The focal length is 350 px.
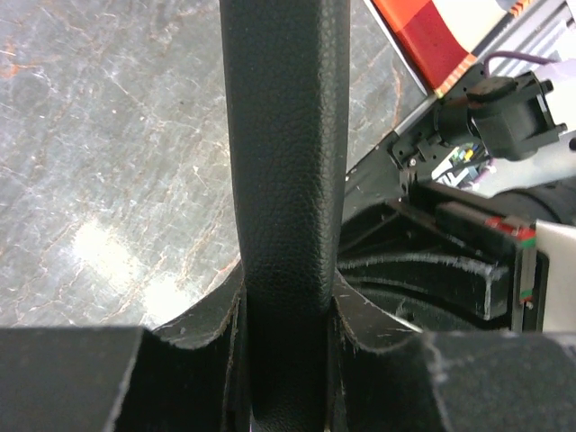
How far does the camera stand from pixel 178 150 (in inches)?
14.92

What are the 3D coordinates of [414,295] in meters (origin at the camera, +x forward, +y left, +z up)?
(0.173, -0.059, -0.039)

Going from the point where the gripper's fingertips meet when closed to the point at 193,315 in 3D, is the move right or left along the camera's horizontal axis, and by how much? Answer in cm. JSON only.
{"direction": "left", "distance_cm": 2.2}

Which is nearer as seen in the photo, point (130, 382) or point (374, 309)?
point (130, 382)

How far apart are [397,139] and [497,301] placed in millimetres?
359

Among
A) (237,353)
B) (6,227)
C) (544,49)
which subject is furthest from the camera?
(544,49)

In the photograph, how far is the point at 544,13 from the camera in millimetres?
543

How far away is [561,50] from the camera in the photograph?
0.567m

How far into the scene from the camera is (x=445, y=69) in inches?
18.84

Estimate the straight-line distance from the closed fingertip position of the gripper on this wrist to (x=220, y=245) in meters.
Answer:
0.270

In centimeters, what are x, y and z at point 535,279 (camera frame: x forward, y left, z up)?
(14.3, -9.9, -2.6)

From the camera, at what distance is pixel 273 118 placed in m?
0.081

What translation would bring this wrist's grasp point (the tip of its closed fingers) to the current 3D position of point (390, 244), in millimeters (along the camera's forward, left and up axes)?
(50, -56, 3)

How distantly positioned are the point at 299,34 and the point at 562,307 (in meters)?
0.143

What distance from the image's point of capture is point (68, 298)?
0.356m

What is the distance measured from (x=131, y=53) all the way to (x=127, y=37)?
0.052 feet

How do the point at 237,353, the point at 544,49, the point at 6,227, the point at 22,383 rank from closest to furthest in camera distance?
the point at 22,383 → the point at 237,353 → the point at 6,227 → the point at 544,49

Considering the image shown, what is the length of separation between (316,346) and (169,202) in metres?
0.320

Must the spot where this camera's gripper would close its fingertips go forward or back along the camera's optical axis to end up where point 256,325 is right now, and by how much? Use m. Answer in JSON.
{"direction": "back", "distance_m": 0.050}

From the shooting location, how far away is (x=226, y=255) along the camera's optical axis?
40.9 cm

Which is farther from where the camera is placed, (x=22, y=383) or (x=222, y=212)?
(x=222, y=212)

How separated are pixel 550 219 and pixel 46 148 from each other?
406 millimetres

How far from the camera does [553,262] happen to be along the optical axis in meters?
0.139

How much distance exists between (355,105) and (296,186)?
395 millimetres

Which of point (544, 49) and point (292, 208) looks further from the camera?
point (544, 49)

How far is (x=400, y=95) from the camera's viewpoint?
46.9cm

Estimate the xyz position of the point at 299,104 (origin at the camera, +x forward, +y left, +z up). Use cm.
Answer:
(7.9, -0.1, 2.5)
